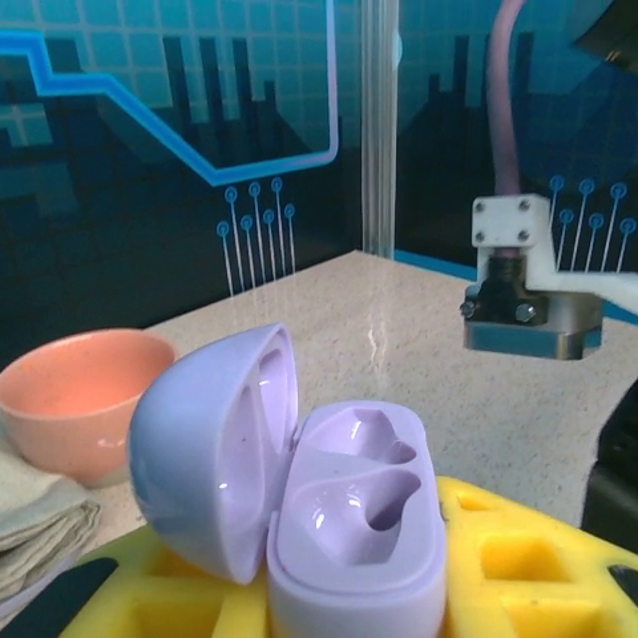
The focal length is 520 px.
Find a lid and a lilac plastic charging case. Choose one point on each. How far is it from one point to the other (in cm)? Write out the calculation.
Lid: pixel (215, 419), depth ≈ 5.6 cm
Lilac plastic charging case: pixel (331, 497), depth ≈ 6.7 cm
Offset across the image ≈ 1.7 cm
Depth offset = 6.7 - 5.6 = 1.1 cm
Total distance = sqrt(offset across the image^2 + depth offset^2) = sqrt(1.7^2 + 1.1^2) = 2.0 cm
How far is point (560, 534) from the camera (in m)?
0.067
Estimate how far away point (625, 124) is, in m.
0.573
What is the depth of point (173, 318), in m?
0.605
